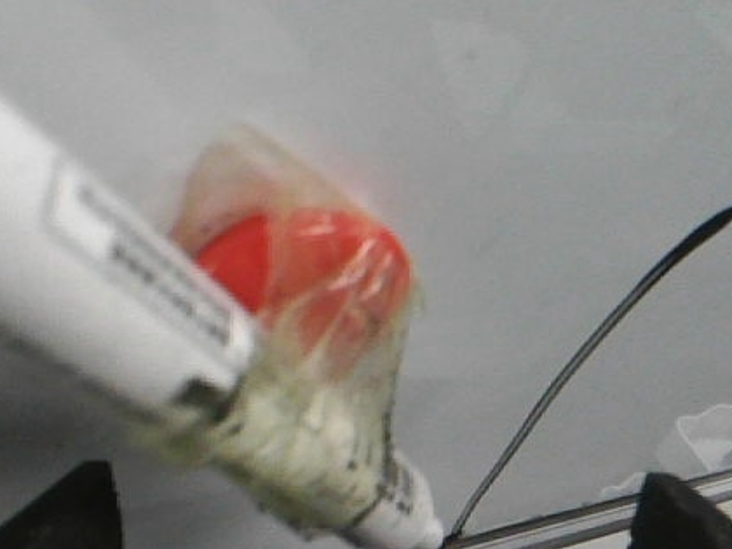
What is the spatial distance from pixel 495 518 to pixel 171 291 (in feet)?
0.572

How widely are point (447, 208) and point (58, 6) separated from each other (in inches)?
2.16

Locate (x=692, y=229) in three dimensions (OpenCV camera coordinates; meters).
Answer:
(0.053, -0.007, 0.139)

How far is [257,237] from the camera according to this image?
93 millimetres

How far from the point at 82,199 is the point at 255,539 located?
0.125 metres

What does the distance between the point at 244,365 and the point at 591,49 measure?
52mm

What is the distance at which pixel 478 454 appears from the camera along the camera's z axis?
18.4 cm

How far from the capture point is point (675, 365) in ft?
0.604

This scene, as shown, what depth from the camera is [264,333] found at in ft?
0.284

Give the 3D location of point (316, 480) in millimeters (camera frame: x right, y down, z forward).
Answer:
(-5, 22, 94)

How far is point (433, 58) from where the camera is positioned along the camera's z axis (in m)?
0.088

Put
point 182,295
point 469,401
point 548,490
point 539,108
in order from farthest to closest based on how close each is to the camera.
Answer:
point 548,490 > point 469,401 > point 539,108 > point 182,295

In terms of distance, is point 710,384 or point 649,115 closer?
point 649,115

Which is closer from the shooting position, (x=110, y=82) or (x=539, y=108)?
(x=110, y=82)

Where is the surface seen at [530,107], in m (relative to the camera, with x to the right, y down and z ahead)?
(0.019, -0.019, 0.100)

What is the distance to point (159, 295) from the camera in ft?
0.231

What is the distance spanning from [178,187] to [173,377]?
0.024 metres

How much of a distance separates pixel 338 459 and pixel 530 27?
2.00 inches

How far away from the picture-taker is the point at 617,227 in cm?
12.9

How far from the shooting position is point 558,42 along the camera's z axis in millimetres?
93

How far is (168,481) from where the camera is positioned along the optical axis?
0.141 metres

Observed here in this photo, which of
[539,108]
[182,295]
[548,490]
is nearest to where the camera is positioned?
[182,295]

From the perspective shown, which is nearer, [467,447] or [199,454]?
[199,454]
